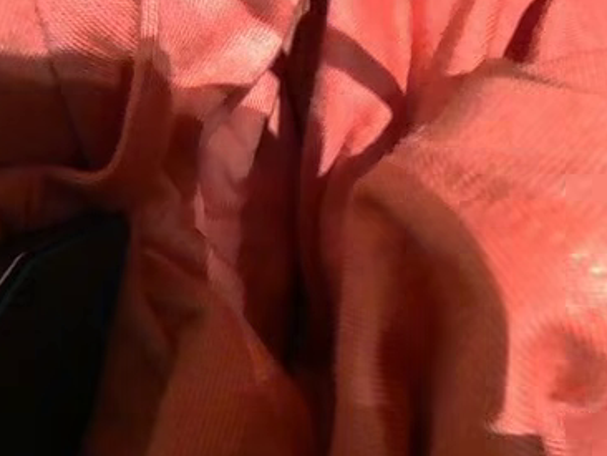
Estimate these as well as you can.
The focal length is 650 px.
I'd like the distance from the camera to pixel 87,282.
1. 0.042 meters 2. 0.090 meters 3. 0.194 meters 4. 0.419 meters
2
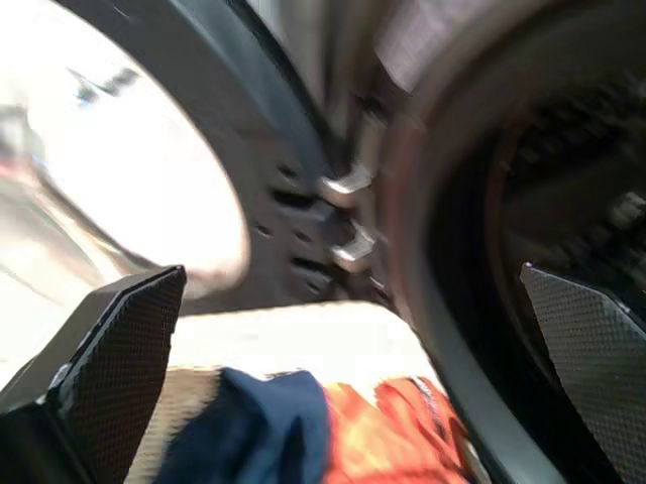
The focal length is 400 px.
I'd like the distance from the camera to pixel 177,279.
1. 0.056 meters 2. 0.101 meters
2
